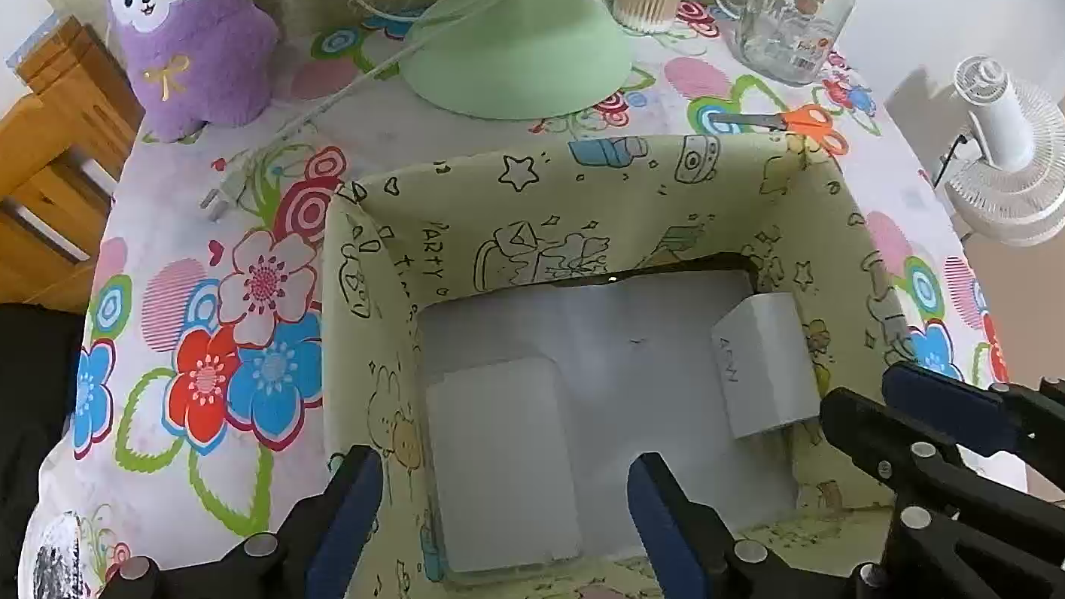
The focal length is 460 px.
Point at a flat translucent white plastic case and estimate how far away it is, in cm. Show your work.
Position in the image: (501, 442)
Opposite edges: (433, 475), (568, 456)
Size in the image = √((568 − 433)² + (475 − 456)²) = 136 px
Physical size ≈ 5.2 cm
Depth = focal length × physical size ÷ size in the image = 460 × 5.2 ÷ 136 = 17.6 cm
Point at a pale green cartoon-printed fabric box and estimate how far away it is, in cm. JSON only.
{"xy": [573, 164], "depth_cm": 14.7}
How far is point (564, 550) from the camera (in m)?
0.156
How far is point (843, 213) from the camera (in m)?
0.141
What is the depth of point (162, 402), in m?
0.221
